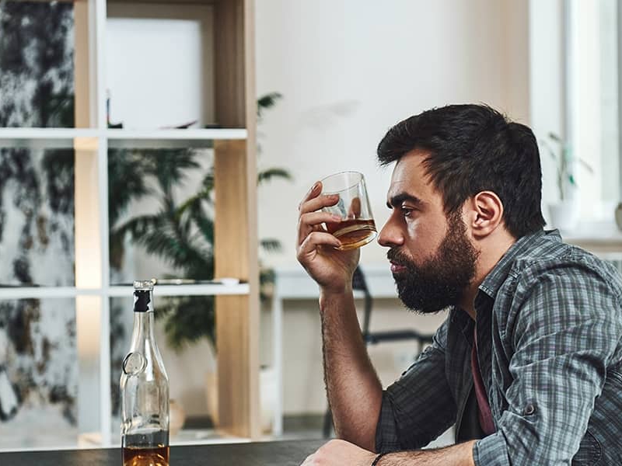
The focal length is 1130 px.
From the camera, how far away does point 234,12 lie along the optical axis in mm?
3165

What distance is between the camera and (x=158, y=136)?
301cm

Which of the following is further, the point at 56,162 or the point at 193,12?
the point at 56,162

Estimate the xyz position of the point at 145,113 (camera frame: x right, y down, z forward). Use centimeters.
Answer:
(-50, -36, 342)

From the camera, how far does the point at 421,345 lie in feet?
17.3

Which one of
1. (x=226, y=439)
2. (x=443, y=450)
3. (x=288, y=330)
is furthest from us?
(x=288, y=330)

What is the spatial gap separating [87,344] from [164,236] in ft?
5.84

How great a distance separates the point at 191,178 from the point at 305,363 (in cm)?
108

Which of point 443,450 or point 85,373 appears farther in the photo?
point 85,373

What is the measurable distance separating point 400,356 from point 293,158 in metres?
1.10

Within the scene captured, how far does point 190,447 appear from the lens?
1650 millimetres

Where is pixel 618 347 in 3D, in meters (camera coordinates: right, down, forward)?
(0.36, 0.14, 1.34)

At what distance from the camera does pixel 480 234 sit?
1530mm

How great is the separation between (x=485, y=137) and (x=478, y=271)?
0.60 ft

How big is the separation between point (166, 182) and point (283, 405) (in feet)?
4.15

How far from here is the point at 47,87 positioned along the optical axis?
14.8 feet

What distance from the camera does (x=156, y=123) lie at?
3.41 meters

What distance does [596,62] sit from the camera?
5225mm

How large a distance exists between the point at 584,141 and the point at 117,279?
2.23 metres

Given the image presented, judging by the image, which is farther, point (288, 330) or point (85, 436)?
point (288, 330)

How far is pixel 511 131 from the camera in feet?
5.09

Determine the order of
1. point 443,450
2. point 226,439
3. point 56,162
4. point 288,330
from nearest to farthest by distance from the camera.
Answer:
point 443,450 → point 226,439 → point 56,162 → point 288,330

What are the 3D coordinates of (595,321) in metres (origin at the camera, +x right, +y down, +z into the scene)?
(0.32, 0.10, 1.29)
